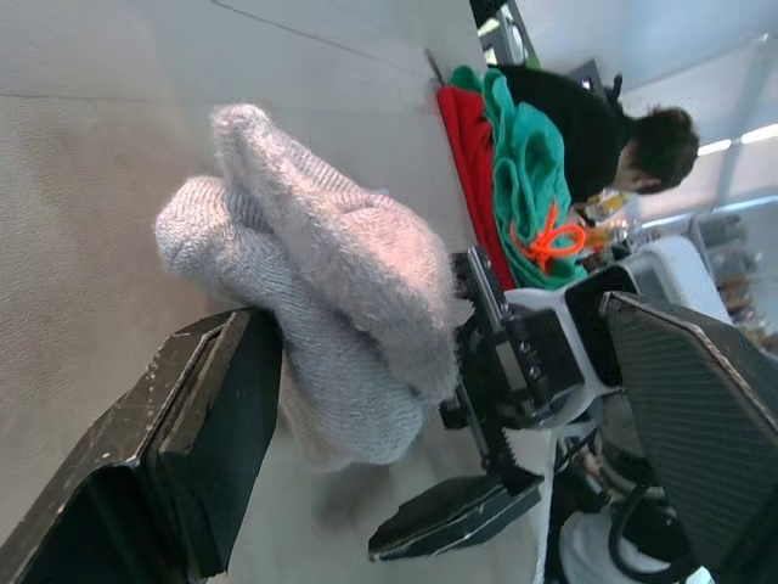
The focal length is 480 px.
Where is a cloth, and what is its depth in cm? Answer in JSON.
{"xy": [282, 236], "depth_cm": 8.5}
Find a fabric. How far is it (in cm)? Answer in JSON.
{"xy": [530, 185], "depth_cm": 45.4}
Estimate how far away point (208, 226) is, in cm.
9.3
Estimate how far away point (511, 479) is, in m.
0.176
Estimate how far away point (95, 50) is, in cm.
12.1
